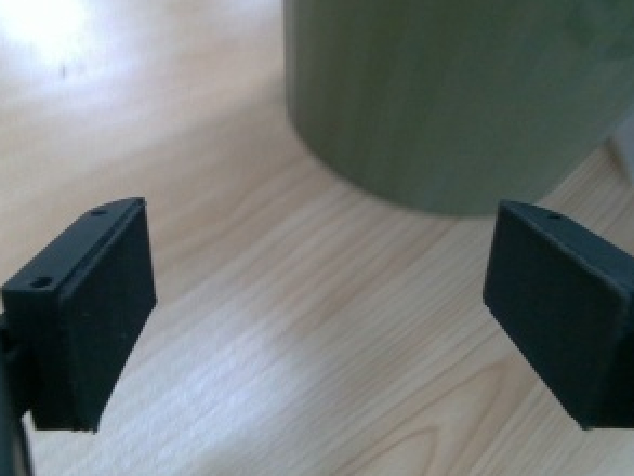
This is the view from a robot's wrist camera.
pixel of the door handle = Not in frame.
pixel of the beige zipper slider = No beige zipper slider in this image.
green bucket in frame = Yes.
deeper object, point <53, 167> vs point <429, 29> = point <53, 167>
